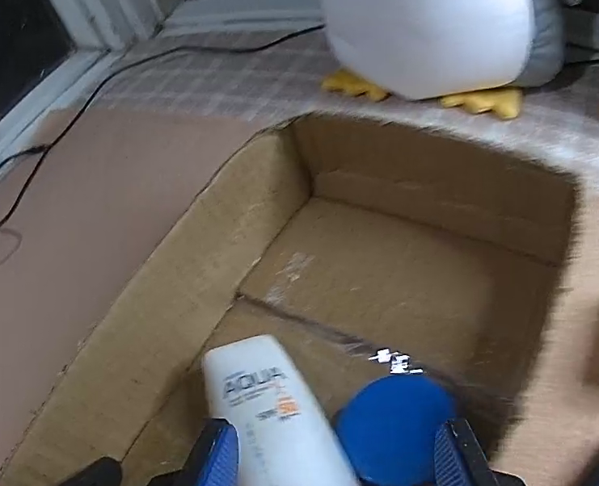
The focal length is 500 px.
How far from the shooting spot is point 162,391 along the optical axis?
243 millimetres

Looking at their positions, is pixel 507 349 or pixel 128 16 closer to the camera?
pixel 507 349

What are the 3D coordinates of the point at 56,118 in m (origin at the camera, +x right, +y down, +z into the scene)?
(-0.280, -0.150, 0.517)

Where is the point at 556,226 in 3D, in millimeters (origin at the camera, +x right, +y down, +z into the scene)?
(118, -10, 210)

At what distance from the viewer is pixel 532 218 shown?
0.22m

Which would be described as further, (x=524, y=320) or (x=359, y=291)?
(x=359, y=291)

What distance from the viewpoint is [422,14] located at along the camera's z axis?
284 millimetres

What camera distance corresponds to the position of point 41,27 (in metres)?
0.54

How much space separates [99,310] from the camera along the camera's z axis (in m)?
0.30

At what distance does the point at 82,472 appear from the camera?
20.2 cm

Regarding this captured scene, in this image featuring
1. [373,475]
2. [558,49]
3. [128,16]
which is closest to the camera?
[373,475]

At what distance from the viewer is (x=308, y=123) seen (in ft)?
0.88

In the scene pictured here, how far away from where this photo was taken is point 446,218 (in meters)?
0.26

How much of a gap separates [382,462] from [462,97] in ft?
0.84

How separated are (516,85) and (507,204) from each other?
0.490 feet

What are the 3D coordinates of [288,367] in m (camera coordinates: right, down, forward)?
(-0.005, 0.056, 0.222)

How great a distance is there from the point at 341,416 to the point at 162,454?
0.308 ft

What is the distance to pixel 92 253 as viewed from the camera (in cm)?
34.5

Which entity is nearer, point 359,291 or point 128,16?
point 359,291

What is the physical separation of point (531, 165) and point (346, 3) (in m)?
0.20

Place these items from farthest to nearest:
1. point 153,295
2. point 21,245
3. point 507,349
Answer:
point 21,245 > point 153,295 > point 507,349

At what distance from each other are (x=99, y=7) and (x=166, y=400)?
0.52 metres

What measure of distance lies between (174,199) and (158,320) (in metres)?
0.14
